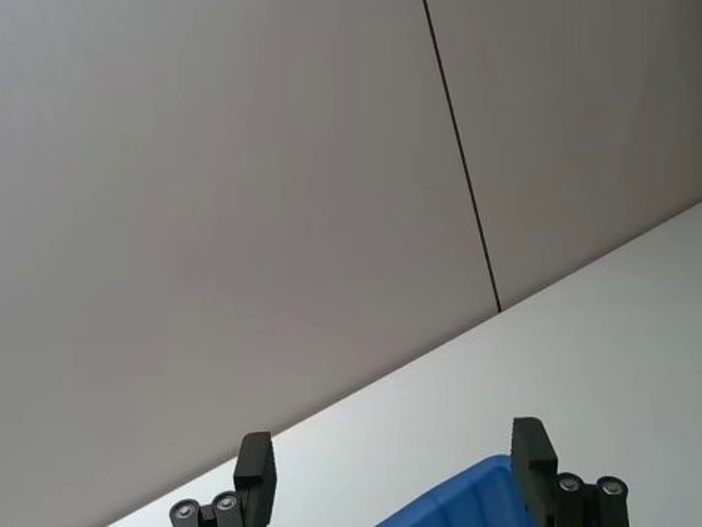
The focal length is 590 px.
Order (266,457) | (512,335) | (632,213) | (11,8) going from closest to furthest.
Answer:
(266,457) < (11,8) < (512,335) < (632,213)

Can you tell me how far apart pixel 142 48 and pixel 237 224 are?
164mm

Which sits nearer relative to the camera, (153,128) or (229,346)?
(153,128)

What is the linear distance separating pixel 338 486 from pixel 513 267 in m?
0.34

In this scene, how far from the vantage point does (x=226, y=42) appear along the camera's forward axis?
496mm

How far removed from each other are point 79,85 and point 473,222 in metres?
0.41

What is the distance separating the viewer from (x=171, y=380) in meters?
0.53

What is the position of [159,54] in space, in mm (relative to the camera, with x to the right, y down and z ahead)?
(-156, -170, 474)

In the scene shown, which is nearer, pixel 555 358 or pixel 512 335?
pixel 555 358

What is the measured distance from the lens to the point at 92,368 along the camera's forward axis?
49.3 cm

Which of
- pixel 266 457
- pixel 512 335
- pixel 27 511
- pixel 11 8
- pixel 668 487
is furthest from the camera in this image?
pixel 512 335

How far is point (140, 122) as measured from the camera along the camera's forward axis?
1.563ft

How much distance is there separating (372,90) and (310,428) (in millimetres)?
328

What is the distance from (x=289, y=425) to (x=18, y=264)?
28.4cm

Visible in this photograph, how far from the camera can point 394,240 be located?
606 mm

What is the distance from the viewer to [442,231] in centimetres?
63.2

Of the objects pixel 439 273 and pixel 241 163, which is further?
pixel 439 273

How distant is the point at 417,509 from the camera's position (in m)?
0.32

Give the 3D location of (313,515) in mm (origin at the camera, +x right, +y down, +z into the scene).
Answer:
(-29, 191, 449)

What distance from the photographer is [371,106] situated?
22.33 inches

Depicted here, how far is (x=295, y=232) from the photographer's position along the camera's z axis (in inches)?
21.86

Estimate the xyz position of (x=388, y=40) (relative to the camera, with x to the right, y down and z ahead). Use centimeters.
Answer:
(3.7, -21.7, 56.4)

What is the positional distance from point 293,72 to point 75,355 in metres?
0.31
